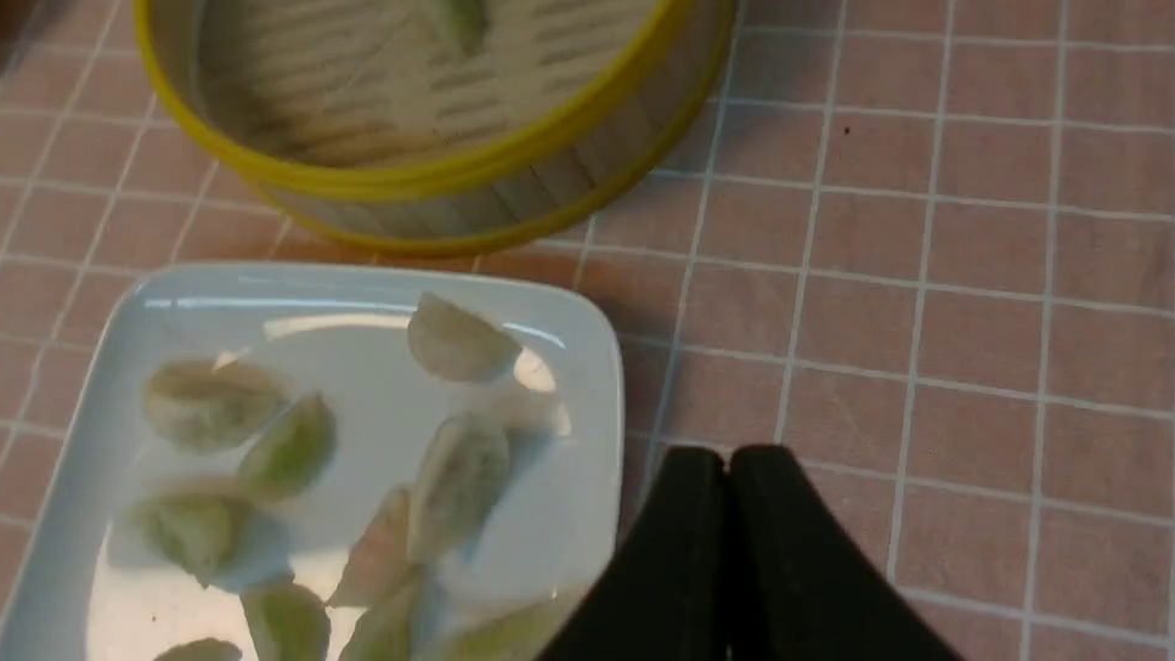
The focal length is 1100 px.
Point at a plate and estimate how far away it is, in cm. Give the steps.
Location: (311, 322)
Edge pixels: (308, 265), (308, 587)
Apparent size = 587 − 265 = 322 px
Physical size ≈ 13.5 cm
Distance from the camera = focal length × physical size ÷ apparent size = 1100 × 13.5 ÷ 322 = 46.1 cm
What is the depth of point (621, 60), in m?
0.44
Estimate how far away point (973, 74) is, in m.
0.50
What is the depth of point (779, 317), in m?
0.46
